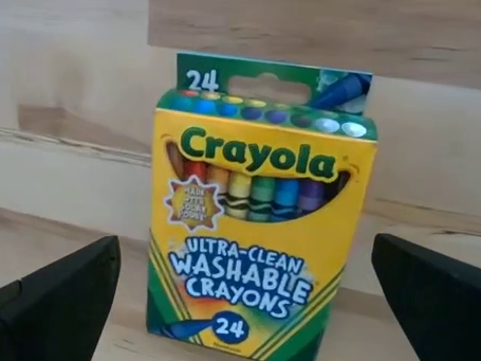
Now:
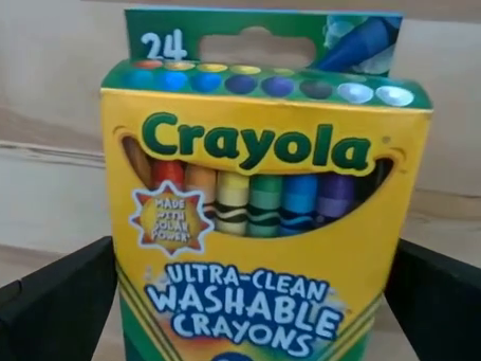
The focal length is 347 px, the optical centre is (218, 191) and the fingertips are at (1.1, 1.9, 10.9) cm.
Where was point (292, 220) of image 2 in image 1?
[280, 211]
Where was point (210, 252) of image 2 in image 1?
[220, 230]
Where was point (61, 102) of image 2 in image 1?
[123, 115]
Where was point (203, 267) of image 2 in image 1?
[213, 241]
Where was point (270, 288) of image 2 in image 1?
[260, 261]
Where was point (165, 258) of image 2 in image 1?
[186, 232]
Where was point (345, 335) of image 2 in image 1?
[313, 302]
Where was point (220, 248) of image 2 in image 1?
[227, 227]
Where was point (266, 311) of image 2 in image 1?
[257, 279]
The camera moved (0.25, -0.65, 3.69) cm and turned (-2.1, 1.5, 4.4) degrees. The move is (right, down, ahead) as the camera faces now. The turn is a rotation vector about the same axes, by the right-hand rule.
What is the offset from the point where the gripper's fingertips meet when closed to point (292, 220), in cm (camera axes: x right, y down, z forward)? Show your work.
Same point in image 1: (280, 211)
Lens distortion: small
Corrected for the turn = (280, 211) rotated by (2.1, -1.5, -4.4) degrees = (271, 194)
Shift in y = 194 - 220 = -26 px
Pixels from centre = 194 - 191 = 3 px
Depth = (focal length * move down - pixels from centre * move ahead) / shift = (347 * (-0.65) - 3 * 3.69) / (-26) = (-225.55 - 11.07) / (-26) = -236.62 / (-26) = 9.1 cm
Right of the camera = (x - centre x) * depth / focal length = (292 - 218) * 9.1 / 347 = 1.9 cm
Down from the camera = (y - centre y) * depth / focal length = (220 - 191) * 9.1 / 347 = 0.8 cm
From the fingertips = (right, down, depth) - fingertips = (1.9, 0.8, 9.1) - (1.1, 1.9, 10.9) = (0.8, -1.1, -1.8) cm
Is that point where the fingertips would close? maybe
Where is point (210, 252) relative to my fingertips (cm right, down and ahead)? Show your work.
Same point in image 1: (220, 230)
Lens distortion: small
Corrected for the turn = (220, 230) rotated by (2.1, -1.5, -4.4) degrees = (213, 217)
Shift in y = 217 - 252 = -35 px
Pixels from centre = 217 - 191 = 26 px
Depth = (focal length * move down - pixels from centre * move ahead) / shift = (347 * (-0.65) - 26 * 3.69) / (-35) = (-225.55 - 95.94) / (-35) = -321.49 / (-35) = 9.2 cm
Right of the camera = (x - centre x) * depth / focal length = (210 - 218) * 9.2 / 347 = -0.2 cm
Down from the camera = (y - centre y) * depth / focal length = (252 - 191) * 9.2 / 347 = 1.6 cm
From the fingertips = (right, down, depth) - fingertips = (-0.2, 1.6, 9.2) - (1.1, 1.9, 10.9) = (-1.3, -0.3, -1.7) cm
Is that point where the fingertips would close? yes
